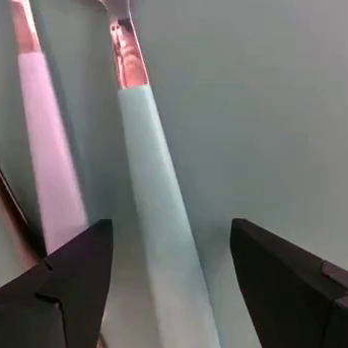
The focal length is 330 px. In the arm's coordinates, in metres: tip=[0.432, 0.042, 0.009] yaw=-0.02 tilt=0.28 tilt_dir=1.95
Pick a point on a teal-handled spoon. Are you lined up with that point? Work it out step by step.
Teal-handled spoon: at (155, 174)
Where the gripper would land: (181, 238)
Error right in the image ≈ -0.008 m
Error up in the image ≈ 0.021 m
Image right, in the arm's axes = (cos(yaw), sin(yaw)) = (cos(-0.02), sin(-0.02)) = (1.000, -0.020)
Image up, in the arm's axes = (-sin(yaw), cos(yaw)) = (0.020, 1.000)
Move = error right × image right + error up × image up = -0.008 × (1.000, -0.020) + 0.021 × (0.020, 1.000) = (-0.008, 0.021) m
New position = tip + move = (0.432, 0.042) + (-0.008, 0.021) = (0.424, 0.063) m
Length of the move = √((-0.008)² + 0.021²) = 0.022 m
Lined up (within 0.02 m)? 0.022 ≥ 0.02, so no
